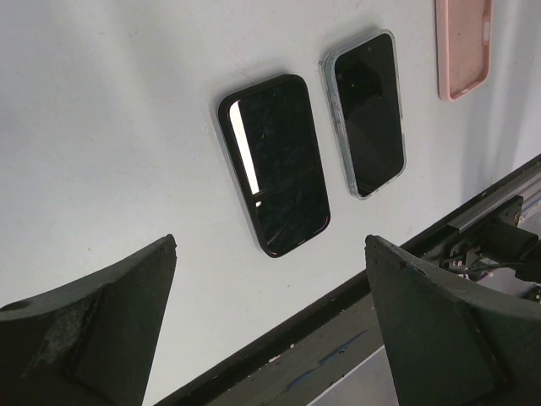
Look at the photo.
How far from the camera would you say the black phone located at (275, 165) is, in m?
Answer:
That's 0.273m.
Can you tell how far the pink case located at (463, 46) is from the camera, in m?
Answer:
Approximately 0.361m.
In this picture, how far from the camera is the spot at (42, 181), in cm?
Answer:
About 20.0cm.
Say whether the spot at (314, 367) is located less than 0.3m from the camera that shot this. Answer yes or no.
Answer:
no
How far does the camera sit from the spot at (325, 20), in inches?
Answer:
It's roughly 10.3in from the lens.
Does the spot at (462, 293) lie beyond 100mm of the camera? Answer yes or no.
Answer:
no
